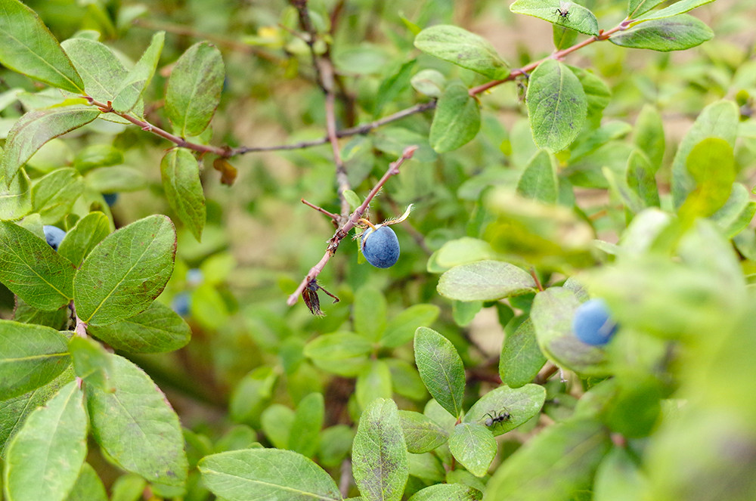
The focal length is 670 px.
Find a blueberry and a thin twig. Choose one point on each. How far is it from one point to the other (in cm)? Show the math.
Blueberry: at (593, 323), depth ≈ 15.5 cm
Thin twig: at (350, 224), depth ≈ 19.8 cm
Difference in the image plane ≈ 6.3 cm
Depth difference = 19.8 - 15.5 = 4.3 cm
Distance = sqrt(difference in the image plane^2 + depth difference^2) = sqrt(6.3^2 + 4.3^2) = 7.6 cm
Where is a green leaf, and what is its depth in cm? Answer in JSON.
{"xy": [137, 426], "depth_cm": 18.8}
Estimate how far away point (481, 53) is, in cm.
23.8
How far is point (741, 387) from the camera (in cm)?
12.2
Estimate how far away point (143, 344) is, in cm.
22.3
